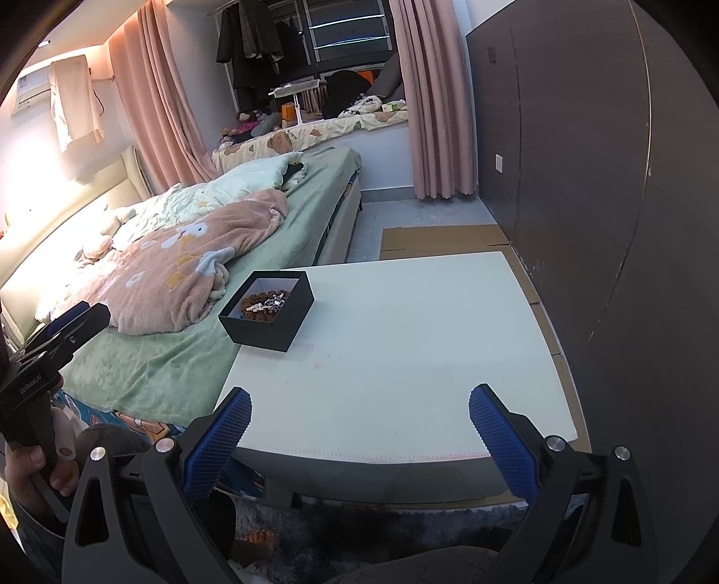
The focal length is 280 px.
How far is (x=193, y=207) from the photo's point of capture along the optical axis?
0.974m

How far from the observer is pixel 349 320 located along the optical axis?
422mm

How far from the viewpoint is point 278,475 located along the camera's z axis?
0.379 metres

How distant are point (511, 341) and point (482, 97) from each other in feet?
5.301

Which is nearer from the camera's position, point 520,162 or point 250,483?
point 250,483

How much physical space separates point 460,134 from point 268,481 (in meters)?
1.912

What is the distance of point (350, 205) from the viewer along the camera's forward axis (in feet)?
4.508

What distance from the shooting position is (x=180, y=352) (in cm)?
43.4

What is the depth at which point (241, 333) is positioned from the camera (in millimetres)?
393

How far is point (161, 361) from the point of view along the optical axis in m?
0.418

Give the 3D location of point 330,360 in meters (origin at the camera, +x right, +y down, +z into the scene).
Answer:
(-0.040, 0.071, 0.369)

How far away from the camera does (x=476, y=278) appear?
1.434 ft

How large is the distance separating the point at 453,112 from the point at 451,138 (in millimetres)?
182

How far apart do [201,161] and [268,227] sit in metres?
1.679

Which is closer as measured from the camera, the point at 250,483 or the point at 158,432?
the point at 158,432

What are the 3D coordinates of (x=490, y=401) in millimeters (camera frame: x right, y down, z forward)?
(48, 35, 90)

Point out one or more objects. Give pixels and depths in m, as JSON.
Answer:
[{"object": "black square box", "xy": [266, 324], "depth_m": 0.358}, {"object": "white table", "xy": [404, 342], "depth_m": 0.371}]

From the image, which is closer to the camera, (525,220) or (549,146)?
(549,146)
